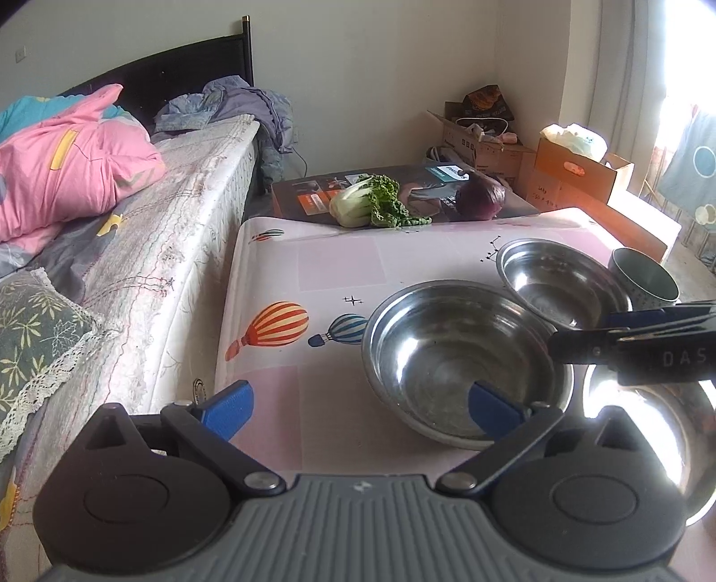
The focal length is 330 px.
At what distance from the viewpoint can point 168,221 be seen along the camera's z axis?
0.41 meters

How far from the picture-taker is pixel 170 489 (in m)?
0.05

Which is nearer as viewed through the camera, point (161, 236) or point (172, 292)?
point (172, 292)

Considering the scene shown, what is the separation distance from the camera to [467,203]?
562mm

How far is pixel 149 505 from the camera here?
46 millimetres

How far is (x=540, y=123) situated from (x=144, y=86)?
76.21 inches

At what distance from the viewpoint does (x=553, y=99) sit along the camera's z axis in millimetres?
1122

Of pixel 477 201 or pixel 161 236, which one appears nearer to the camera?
pixel 161 236

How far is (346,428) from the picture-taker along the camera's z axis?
243 mm

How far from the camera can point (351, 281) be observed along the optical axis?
1.236 feet

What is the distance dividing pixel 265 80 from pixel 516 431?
69.94 inches

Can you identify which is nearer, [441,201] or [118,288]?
[118,288]

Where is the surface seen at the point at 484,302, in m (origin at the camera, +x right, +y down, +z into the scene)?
(0.109, -0.004, 0.280)

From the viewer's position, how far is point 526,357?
26.0 cm

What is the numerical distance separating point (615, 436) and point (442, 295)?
218 millimetres

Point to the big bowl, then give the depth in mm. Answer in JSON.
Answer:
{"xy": [465, 363], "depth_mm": 271}

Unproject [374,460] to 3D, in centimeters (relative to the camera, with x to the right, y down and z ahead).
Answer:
(1.0, 11.0, 22.4)

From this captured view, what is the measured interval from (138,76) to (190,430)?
72.97 inches
